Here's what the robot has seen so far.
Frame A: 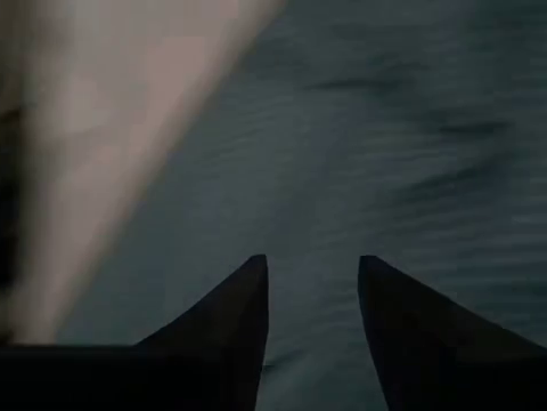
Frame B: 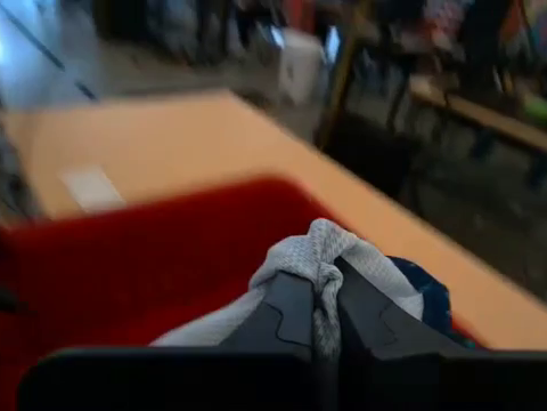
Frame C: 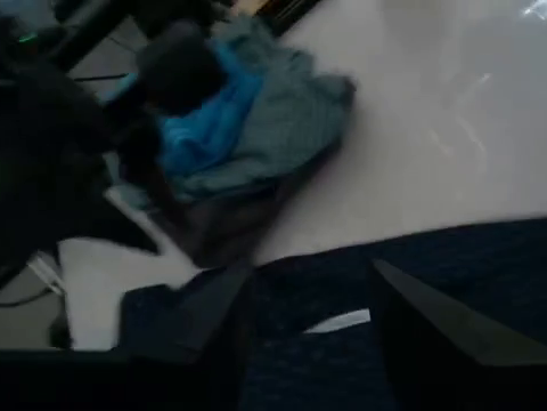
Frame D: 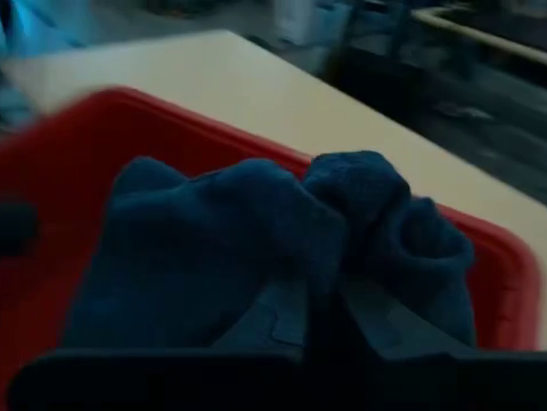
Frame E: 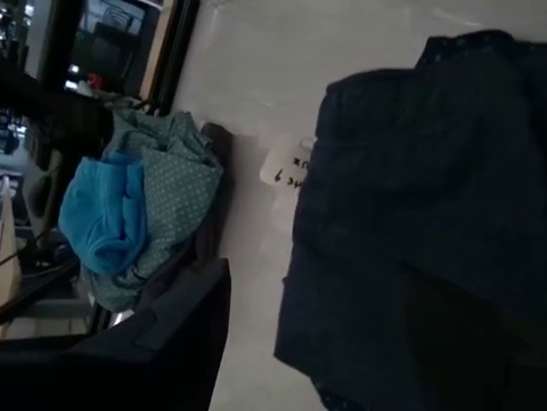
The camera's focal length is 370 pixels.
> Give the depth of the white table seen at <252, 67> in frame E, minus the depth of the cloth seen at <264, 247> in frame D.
34.9 cm
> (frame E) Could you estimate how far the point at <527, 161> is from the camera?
15.7 cm
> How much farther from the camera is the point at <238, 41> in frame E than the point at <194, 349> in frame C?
42.3 cm
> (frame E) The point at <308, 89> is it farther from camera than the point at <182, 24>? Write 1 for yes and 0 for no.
0
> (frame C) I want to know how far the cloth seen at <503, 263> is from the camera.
27.5 cm
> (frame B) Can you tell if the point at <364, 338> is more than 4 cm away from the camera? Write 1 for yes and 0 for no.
1
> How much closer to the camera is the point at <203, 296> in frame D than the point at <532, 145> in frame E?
5.3 cm
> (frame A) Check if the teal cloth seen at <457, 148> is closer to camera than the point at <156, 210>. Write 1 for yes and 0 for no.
1
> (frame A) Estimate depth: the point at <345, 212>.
18.4 cm
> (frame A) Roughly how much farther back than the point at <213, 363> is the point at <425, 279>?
10.9 cm
